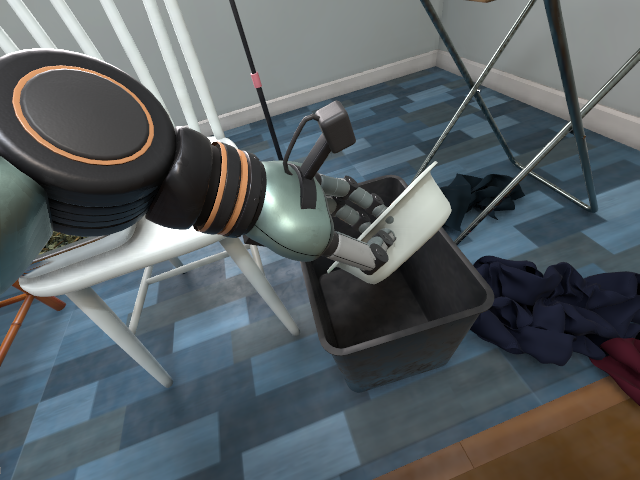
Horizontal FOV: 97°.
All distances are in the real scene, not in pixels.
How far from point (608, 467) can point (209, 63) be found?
2156 mm

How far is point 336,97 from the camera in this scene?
1933 millimetres

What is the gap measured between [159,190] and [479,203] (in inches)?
42.16

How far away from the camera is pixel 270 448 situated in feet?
2.099

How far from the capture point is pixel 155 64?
1546mm

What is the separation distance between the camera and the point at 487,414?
614mm

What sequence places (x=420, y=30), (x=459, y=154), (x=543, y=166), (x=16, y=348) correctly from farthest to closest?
(x=420, y=30)
(x=459, y=154)
(x=543, y=166)
(x=16, y=348)

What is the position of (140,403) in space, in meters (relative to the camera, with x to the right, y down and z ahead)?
(-0.484, 0.441, 0.758)

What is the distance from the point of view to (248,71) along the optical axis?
5.577 ft

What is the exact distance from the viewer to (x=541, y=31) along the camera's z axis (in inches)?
50.49

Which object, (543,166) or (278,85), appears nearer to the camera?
(543,166)

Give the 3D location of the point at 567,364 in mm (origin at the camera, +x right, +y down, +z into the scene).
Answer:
(573, 288, 651)

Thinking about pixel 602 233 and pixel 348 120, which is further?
pixel 602 233

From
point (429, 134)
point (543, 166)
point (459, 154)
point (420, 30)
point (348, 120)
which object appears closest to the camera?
point (348, 120)

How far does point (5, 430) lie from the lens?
2.532 feet

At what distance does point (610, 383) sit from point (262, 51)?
2011 mm

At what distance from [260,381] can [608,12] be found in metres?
1.755

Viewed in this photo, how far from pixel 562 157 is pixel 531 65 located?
582 mm

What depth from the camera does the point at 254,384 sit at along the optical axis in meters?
0.741

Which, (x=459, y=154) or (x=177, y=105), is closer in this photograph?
(x=459, y=154)

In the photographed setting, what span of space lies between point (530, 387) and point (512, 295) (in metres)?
0.211

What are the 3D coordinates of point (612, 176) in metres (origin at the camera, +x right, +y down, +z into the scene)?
(1.057, -0.229, 1.016)

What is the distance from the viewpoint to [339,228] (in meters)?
0.817
